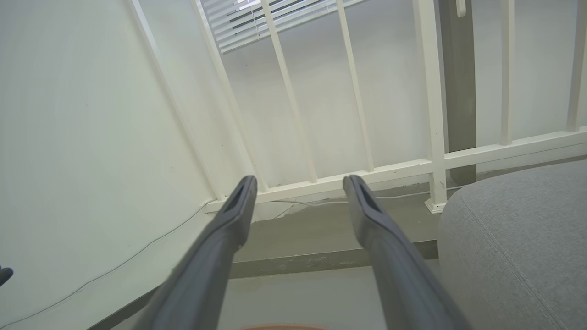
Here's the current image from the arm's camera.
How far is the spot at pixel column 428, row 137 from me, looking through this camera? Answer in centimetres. 67.4 cm
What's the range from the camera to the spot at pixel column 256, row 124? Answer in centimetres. 100.3 cm
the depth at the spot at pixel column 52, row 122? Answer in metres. 0.613 m
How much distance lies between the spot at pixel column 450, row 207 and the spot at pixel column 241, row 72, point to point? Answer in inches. 33.9 in
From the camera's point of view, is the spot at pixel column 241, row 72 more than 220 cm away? no
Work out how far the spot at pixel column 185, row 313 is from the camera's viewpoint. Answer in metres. 0.053 m
